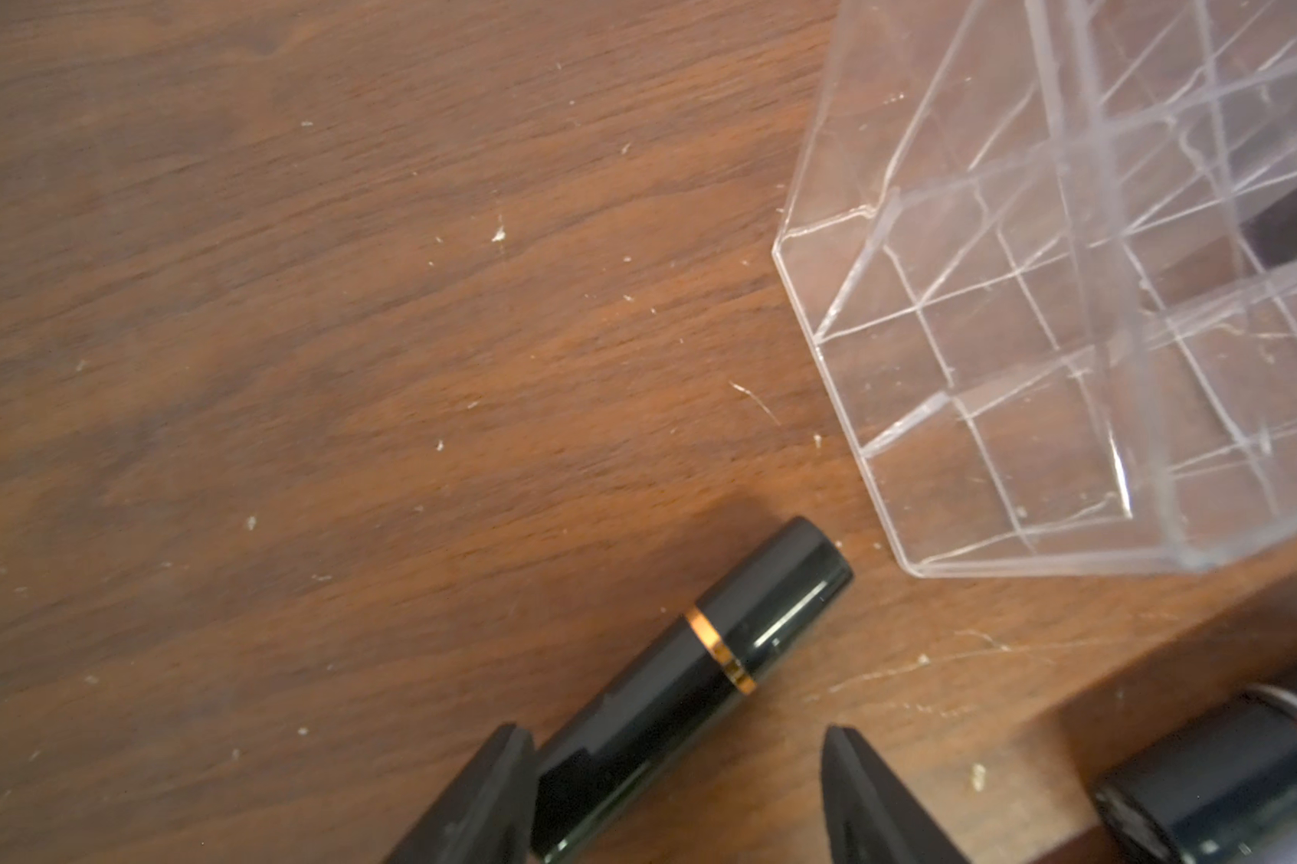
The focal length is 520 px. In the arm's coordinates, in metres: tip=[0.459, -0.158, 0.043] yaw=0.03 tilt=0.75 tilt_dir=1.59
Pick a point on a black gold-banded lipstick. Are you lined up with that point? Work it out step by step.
Black gold-banded lipstick: at (708, 661)
Going straight down, the gripper lands at: (671, 730)
Offset right in the image ~ 0.007 m
Offset up in the image ~ 0.012 m
Image right, in the arm's axes = (cos(yaw), sin(yaw)) = (cos(0.03), sin(0.03)) = (1.000, 0.030)
Image up, in the arm's axes = (-sin(yaw), cos(yaw)) = (-0.030, 1.000)
Move = offset right * image right + offset up * image up = 0.007 * (1.000, 0.030) + 0.012 * (-0.030, 1.000) = (0.007, 0.012) m
Target = tip + move = (0.459, -0.158) + (0.007, 0.012) = (0.466, -0.146) m
Length of the move = sqrt(0.007**2 + 0.012**2) = 0.014 m
Lined up (within 0.02 m)? 0.014 < 0.02, so yes
